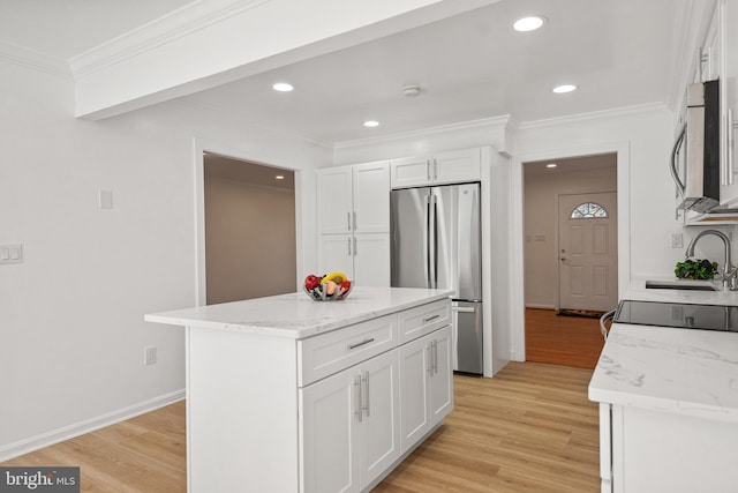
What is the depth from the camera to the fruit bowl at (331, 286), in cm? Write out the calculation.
Edge pixels: (303, 287), (352, 284)
Actual size across the line of sight ≈ 26.6 cm
Size in pixels = √((352 - 303)² + (287 - 284)²) = 49 px
Focal length ≈ 460 px
Depth = focal length × actual size / size in pixels = 460 × 26.6 / 49 = 249.7 cm
